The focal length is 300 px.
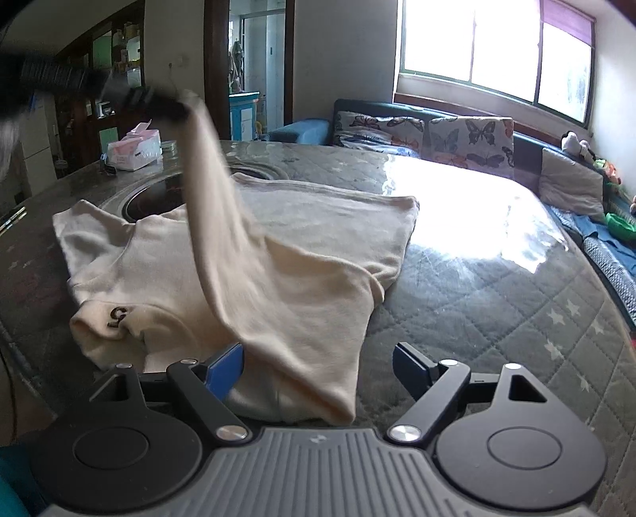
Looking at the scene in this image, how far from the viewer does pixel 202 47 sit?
1833mm

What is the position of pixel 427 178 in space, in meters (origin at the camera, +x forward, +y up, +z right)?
(0.488, 0.175, 0.199)

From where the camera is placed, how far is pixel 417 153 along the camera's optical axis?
5.585ft

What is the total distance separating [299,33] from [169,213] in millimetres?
2185

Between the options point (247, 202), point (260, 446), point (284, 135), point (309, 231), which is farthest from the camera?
point (284, 135)

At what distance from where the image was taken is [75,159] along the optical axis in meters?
2.715

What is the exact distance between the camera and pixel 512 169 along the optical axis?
155.9 cm

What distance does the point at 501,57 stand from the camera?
5.727 ft

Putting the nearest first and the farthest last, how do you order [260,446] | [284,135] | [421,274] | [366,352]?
[260,446] → [366,352] → [421,274] → [284,135]

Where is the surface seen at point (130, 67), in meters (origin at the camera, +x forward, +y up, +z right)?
(2.122, 2.255, -2.025)

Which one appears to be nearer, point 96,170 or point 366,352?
point 366,352

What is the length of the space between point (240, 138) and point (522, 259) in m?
3.473

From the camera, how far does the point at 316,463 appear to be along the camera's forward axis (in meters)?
0.050

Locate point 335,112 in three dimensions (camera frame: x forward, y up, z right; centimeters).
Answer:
(187.5, 115.6, 12.9)

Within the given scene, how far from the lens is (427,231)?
0.322 m

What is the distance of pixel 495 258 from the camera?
0.932 feet

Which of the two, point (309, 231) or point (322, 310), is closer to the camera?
point (322, 310)

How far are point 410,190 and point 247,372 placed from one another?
378 mm

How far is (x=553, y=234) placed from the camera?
0.350 m

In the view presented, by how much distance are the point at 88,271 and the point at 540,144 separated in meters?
2.371

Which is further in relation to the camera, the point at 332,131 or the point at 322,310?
the point at 332,131

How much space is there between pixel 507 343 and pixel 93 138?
387.1 centimetres

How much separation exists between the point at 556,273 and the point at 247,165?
52.2cm
